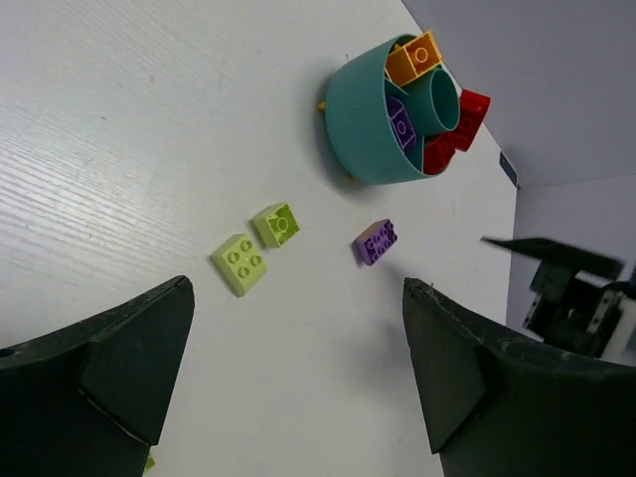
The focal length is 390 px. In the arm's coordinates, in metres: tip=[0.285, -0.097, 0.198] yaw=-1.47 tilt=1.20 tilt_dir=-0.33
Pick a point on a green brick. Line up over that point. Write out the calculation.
Green brick: at (237, 258)
Spot straight below the gripper: (114, 287)
Offset right in the picture: about 0.089 m
Offset up in the picture: about 0.025 m
Picture right, in the arm's axes = (cos(yaw), sin(yaw)) = (cos(-1.47), sin(-1.47)) = (0.101, -0.995)
Picture up, in the arm's axes = (-sin(yaw), cos(yaw)) = (0.995, 0.101)
Move = offset right * picture right + offset up * picture up = 0.089 * (0.101, -0.995) + 0.025 * (0.995, 0.101) = (0.034, -0.086) m
Goal = tip + move = (0.285, -0.097) + (0.034, -0.086) = (0.319, -0.183) m
Distance to move = sqrt(0.034^2 + (-0.086)^2) = 0.092 m
Lined up before moving (within 0.02 m)? 0.092 >= 0.02, so no
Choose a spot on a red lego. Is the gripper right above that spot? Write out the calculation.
Red lego: at (473, 103)
Spot straight below the gripper: (114, 287)
Offset right in the picture: about 0.298 m
Offset up in the picture: about 0.198 m
Picture right, in the arm's axes = (cos(yaw), sin(yaw)) = (cos(-1.47), sin(-1.47)) = (0.101, -0.995)
Picture up, in the arm's axes = (-sin(yaw), cos(yaw)) = (0.995, 0.101)
Move = offset right * picture right + offset up * picture up = 0.298 * (0.101, -0.995) + 0.198 * (0.995, 0.101) = (0.227, -0.277) m
Goal = tip + move = (0.285, -0.097) + (0.227, -0.277) = (0.512, -0.374) m
Distance to move = sqrt(0.227^2 + (-0.277)^2) = 0.358 m
Lined up (within 0.02 m)? 0.358 >= 0.02, so no
